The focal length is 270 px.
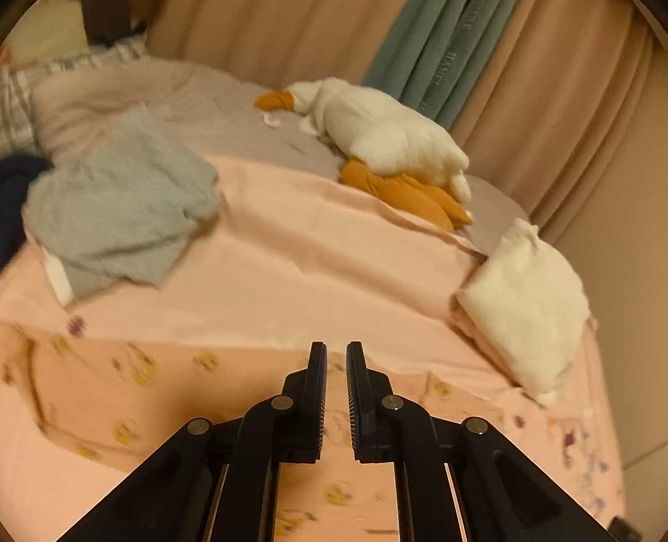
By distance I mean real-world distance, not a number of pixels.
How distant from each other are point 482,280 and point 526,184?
1.05m

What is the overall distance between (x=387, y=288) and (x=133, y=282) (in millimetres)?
337

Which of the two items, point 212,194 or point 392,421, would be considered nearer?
point 392,421

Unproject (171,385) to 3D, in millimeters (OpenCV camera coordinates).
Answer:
(-153, 106, 206)

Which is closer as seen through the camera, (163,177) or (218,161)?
(163,177)

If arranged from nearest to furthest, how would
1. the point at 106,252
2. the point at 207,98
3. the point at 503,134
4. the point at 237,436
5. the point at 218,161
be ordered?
the point at 237,436, the point at 106,252, the point at 218,161, the point at 207,98, the point at 503,134

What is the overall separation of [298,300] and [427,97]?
0.96 meters

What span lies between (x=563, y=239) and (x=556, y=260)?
1179mm

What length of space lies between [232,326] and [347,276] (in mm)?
171

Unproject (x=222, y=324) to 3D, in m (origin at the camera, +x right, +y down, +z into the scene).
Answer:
(-0.121, 0.058, 0.277)

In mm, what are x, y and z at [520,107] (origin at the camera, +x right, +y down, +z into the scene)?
(765, -687, 784)

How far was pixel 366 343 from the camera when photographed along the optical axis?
330 mm

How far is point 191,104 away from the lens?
22.89 inches

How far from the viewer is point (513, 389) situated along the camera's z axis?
34.6 centimetres

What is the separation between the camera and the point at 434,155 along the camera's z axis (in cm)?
48.8

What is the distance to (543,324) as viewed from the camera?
336 millimetres

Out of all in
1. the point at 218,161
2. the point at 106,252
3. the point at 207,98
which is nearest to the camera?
the point at 106,252

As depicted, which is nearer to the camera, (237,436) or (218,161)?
(237,436)

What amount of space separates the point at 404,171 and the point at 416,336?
324mm

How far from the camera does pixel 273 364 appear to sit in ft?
0.87

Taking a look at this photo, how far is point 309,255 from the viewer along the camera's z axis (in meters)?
0.37

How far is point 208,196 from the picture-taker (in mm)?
315

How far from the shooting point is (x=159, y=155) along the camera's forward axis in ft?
0.96
